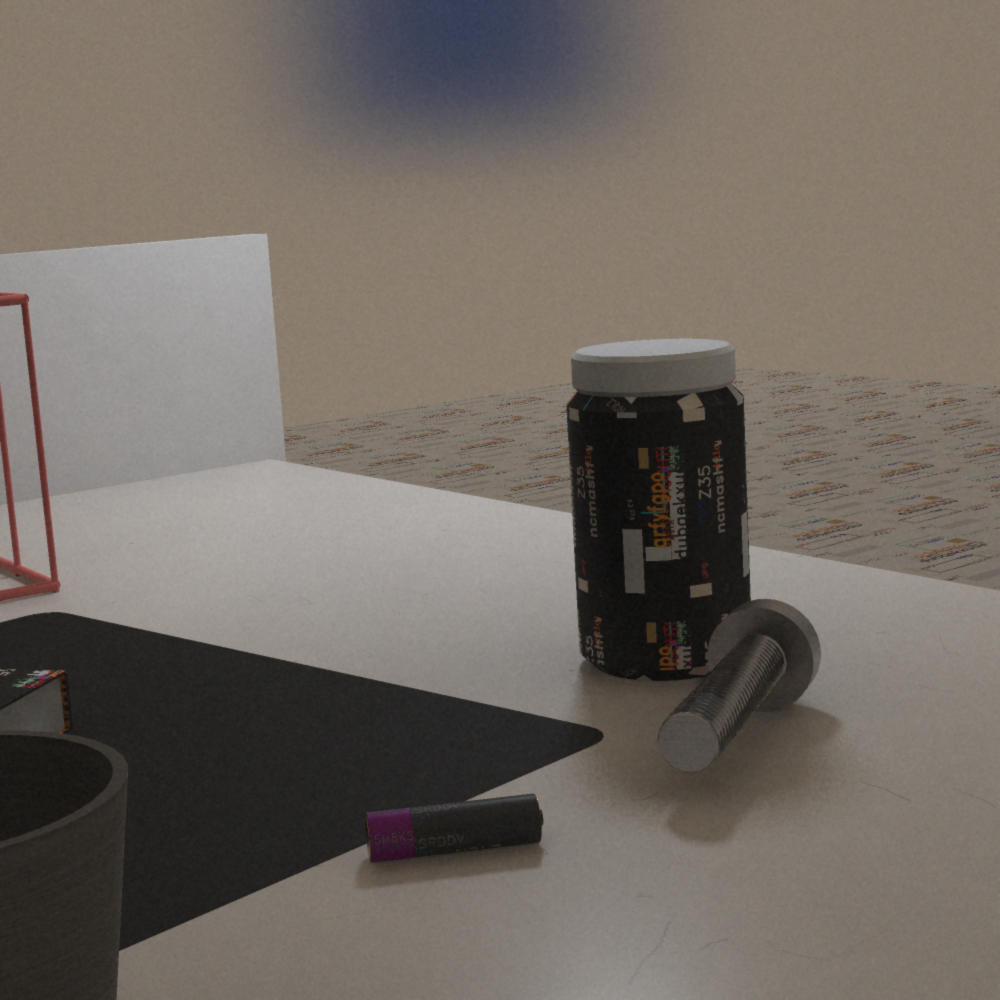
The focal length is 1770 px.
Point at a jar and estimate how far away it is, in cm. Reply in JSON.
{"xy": [657, 503], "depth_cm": 65.1}
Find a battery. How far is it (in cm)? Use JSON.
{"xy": [453, 827], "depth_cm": 50.7}
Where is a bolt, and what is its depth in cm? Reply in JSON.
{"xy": [742, 680], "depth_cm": 57.7}
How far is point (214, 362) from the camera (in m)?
1.23
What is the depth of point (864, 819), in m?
0.52
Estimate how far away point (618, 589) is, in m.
0.66
